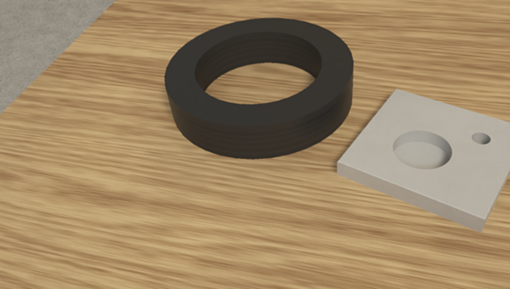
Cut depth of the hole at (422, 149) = 0.8 cm
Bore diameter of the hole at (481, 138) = 0.9 cm
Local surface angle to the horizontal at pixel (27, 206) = 0 degrees
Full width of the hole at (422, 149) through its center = 2.9 cm
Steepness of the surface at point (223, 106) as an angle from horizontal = 0 degrees
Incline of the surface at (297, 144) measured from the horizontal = 90 degrees
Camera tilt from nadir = 48 degrees
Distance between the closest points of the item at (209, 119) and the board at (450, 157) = 1.7 cm
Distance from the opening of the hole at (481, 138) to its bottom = 0.7 cm
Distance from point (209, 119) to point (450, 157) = 12.5 cm
